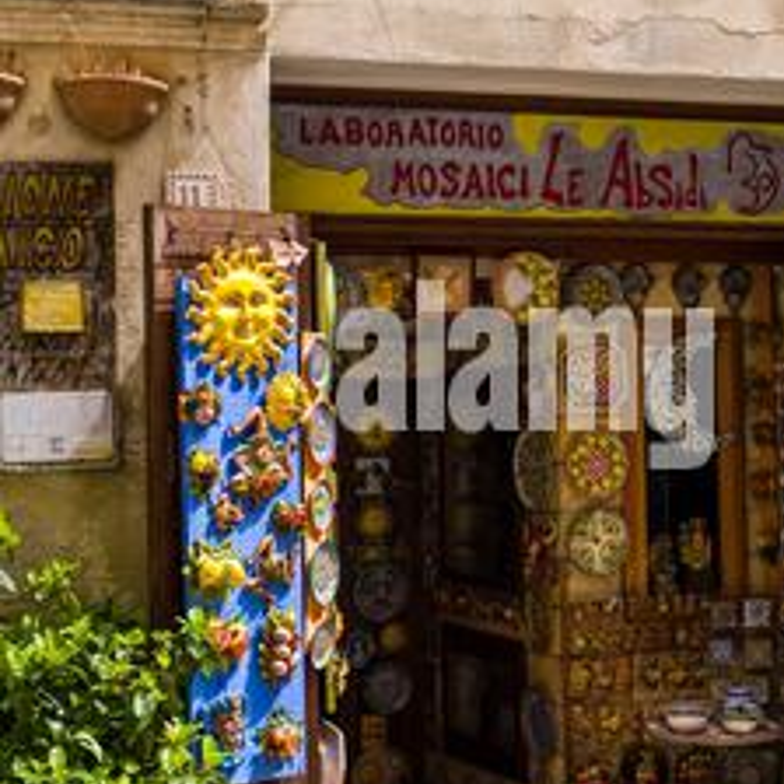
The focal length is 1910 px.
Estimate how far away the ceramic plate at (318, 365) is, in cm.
732.6
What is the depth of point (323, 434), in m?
7.365
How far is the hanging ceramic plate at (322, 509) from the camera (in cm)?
736.3
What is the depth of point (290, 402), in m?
7.051
